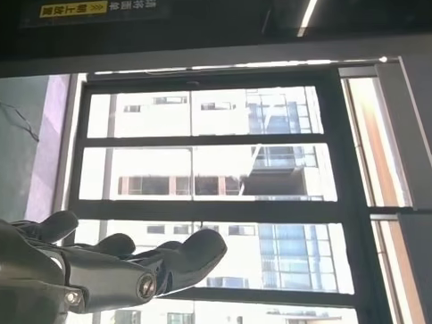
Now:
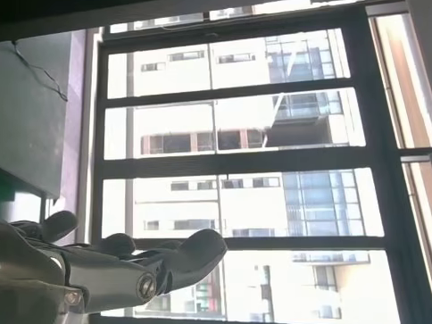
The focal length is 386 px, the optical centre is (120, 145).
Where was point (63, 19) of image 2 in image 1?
[33, 63]
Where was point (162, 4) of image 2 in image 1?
[132, 58]
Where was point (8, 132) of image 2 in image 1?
out of view
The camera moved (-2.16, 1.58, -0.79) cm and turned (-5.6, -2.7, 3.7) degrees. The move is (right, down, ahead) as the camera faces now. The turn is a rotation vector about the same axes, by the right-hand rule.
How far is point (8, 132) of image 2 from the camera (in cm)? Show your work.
In image 1: out of view, so can't triangulate
Estimated depth: about 57.2 cm
